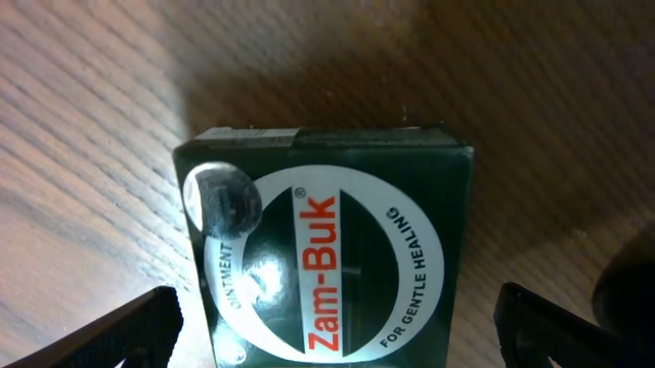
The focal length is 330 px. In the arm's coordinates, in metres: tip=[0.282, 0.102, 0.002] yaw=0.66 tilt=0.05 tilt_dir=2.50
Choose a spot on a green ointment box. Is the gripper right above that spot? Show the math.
Green ointment box: pixel (329, 282)
Spot straight below the gripper: (326, 302)
Error right in the image ≈ 0.001 m
Error up in the image ≈ 0.017 m
Image right, in the arm's axes = (cos(yaw), sin(yaw)) = (cos(0.66), sin(0.66)) = (0.790, 0.613)
Image up, in the arm's axes = (-sin(yaw), cos(yaw)) = (-0.613, 0.790)
Move = error right * image right + error up * image up = 0.001 * (0.790, 0.613) + 0.017 * (-0.613, 0.790) = (-0.010, 0.014) m
New position = tip + move = (0.282, 0.102) + (-0.010, 0.014) = (0.272, 0.116) m
Length of the move = sqrt((-0.010)^2 + 0.014^2) = 0.017 m
Lined up (within 0.02 m)? 0.017 < 0.02, so yes
